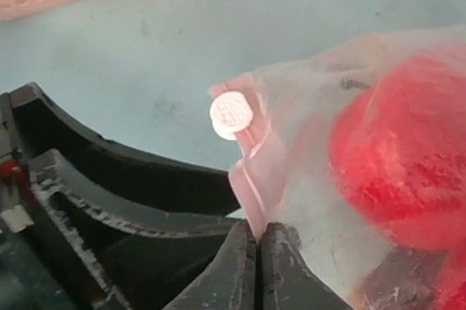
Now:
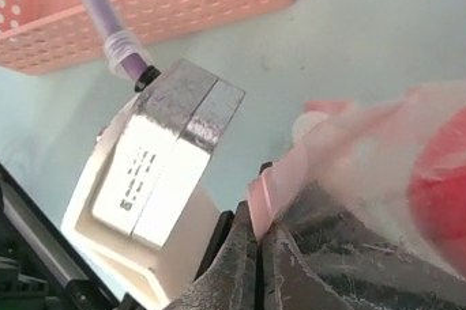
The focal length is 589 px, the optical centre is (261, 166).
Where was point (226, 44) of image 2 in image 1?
[107, 11]
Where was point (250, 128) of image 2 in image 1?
[133, 91]
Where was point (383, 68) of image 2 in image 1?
[255, 28]
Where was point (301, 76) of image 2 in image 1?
[180, 39]
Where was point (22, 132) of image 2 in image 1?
out of view
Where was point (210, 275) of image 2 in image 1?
on the gripper
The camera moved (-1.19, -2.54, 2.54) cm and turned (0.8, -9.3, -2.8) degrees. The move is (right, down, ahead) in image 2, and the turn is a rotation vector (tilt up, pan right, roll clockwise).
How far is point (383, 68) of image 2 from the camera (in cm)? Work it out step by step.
In image 1: (255, 28)
Lens distortion: small
With the camera's turn undone = (255, 28) rotated by (-0.8, 9.3, 2.8) degrees = (358, 37)
Shift in y = 37 - 68 = -31 px
Pixels from centre = 37 - 166 = -129 px
Depth = (focal length · move down - pixels from centre · move ahead) / shift = (589 · (-2.54) - (-129) · 2.54) / (-31) = (-1496.06 - (-327.66)) / (-31) = -1168.4 / (-31) = 37.7 cm
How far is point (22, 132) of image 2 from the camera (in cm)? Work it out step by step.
In image 1: out of view, so can't triangulate
Depth ≈ 52.9 cm
